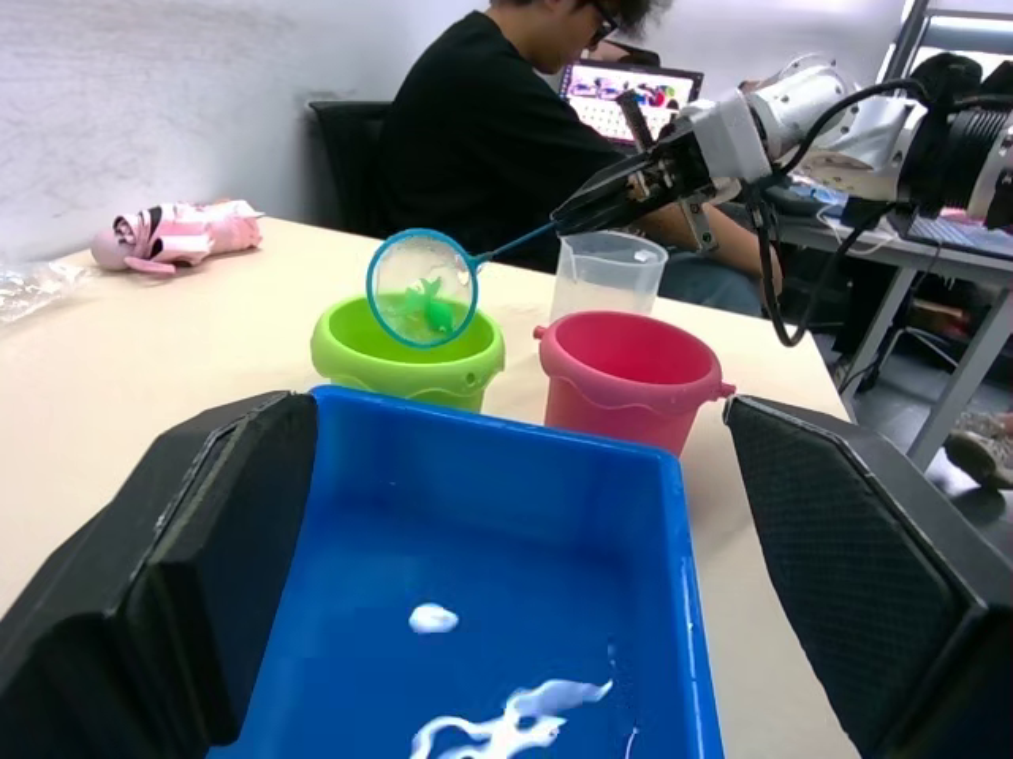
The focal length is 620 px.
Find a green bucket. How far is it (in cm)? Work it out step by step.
Location: (356, 354)
Edge pixels: (315, 330), (503, 367)
Size in pixels = √((503 − 315)² + (367 − 330)²) = 192 px
Actual size ≈ 11.4 cm
Distance from the camera = focal length × actual size / size in pixels = 620 × 11.4 / 192 = 36.8 cm
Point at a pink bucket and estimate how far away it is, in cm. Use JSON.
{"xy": [627, 356], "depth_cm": 43.6}
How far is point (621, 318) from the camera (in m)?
0.424
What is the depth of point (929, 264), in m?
1.186
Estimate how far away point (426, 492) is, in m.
0.342
